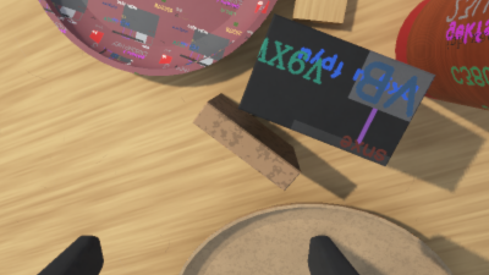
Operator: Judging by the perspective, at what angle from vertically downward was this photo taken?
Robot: 15 deg
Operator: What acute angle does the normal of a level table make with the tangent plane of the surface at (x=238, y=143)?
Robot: 90 deg
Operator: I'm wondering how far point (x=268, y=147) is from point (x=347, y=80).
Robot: 6 cm
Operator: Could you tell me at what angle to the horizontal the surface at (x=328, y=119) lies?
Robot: 0 deg
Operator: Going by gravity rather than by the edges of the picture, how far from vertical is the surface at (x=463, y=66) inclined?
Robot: 0 deg
